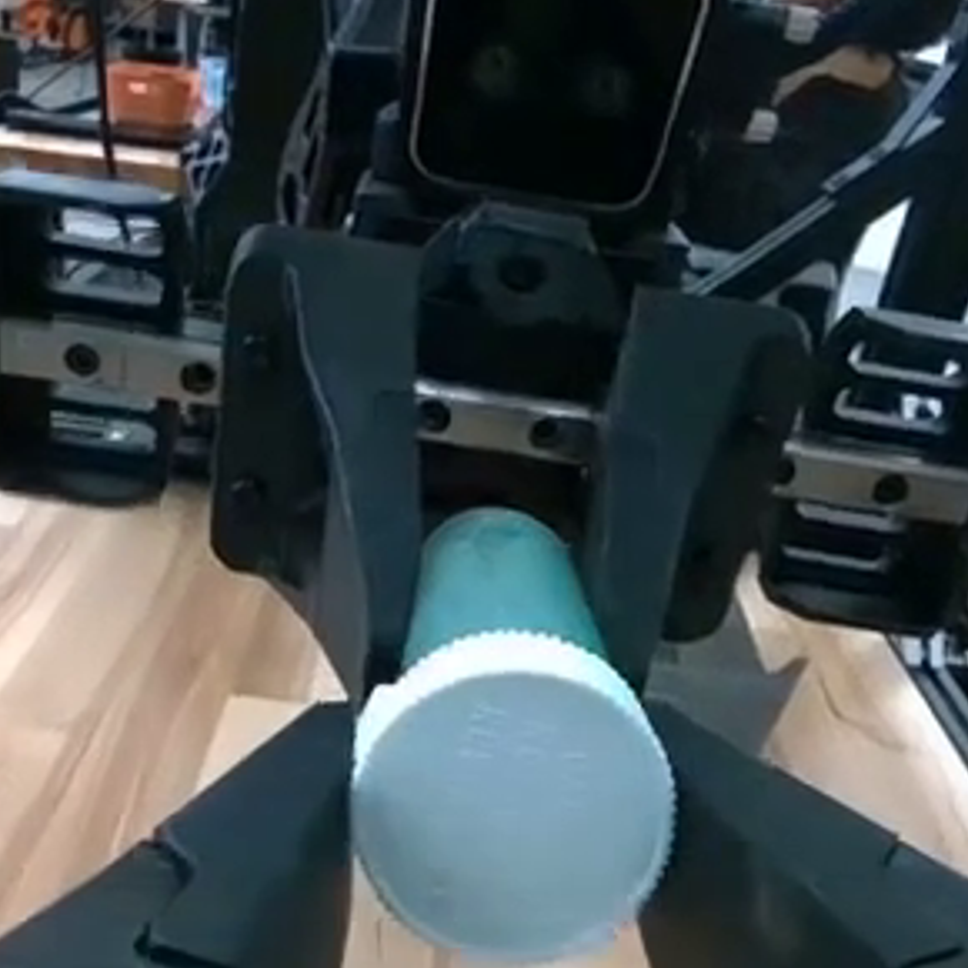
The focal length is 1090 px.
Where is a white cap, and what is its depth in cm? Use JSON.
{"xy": [515, 782], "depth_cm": 8.8}
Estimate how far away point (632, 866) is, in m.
0.089
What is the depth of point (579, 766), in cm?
8.7
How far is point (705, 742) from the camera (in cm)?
9.4
